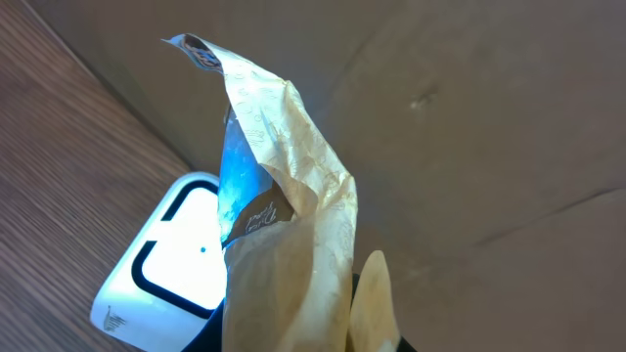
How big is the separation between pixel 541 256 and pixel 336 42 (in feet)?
0.595

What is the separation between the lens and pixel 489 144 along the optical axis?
0.173 m

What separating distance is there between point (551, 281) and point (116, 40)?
1.325 feet

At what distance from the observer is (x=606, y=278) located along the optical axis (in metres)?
0.181

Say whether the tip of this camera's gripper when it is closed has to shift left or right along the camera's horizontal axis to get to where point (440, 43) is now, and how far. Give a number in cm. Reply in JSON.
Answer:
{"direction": "right", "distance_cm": 6.6}

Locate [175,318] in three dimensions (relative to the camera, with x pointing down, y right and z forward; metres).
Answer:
(0.093, -0.087, 0.203)

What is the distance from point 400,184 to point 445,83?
76mm

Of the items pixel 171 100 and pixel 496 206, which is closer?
pixel 496 206

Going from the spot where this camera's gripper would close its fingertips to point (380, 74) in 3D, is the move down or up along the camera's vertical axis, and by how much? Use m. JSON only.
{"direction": "up", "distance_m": 0.093}

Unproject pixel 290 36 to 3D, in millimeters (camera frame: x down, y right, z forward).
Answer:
(-88, -12, 201)

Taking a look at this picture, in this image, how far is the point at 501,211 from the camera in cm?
19.1

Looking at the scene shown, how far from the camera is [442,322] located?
27.6 cm

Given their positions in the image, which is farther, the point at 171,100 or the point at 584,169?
the point at 171,100

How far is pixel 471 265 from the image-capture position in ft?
0.739

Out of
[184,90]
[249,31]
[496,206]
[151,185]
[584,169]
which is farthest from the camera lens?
[151,185]

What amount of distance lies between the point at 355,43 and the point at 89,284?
0.265m

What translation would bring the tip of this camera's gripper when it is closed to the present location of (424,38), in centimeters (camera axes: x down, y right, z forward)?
(-10.4, 5.9, 6.6)

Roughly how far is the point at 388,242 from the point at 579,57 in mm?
169

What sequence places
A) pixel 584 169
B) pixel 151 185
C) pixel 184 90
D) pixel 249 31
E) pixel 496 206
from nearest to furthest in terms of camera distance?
pixel 584 169 < pixel 496 206 < pixel 249 31 < pixel 184 90 < pixel 151 185

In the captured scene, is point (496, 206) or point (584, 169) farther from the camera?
point (496, 206)

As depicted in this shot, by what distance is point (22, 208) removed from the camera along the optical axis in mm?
253

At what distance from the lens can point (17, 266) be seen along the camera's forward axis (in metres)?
0.233

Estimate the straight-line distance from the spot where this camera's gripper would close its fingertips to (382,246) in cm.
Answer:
17.9

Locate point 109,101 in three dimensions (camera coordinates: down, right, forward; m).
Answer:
(-0.079, -0.215, 0.337)

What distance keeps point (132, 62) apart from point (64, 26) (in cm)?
10.6

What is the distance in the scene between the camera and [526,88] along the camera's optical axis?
0.492ft

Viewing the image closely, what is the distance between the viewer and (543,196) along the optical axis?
173mm
